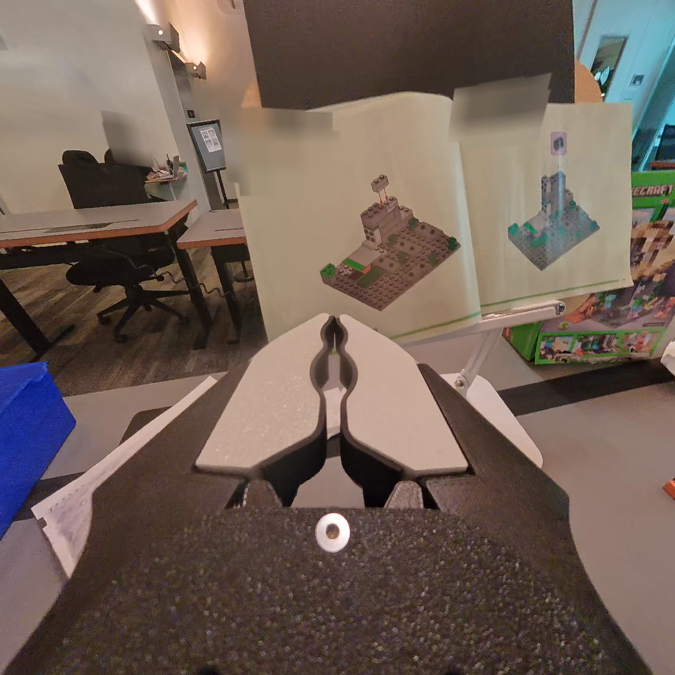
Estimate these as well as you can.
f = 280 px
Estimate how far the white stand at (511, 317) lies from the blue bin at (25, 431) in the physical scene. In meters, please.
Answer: Around 0.535 m.
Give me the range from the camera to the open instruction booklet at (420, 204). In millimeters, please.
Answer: Approximately 212 mm.
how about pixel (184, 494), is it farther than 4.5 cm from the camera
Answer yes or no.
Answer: yes
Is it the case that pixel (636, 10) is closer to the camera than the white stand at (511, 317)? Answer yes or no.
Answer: no
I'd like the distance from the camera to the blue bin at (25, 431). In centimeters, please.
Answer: It's 32.3 cm away.
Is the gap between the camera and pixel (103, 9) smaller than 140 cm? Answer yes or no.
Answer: no
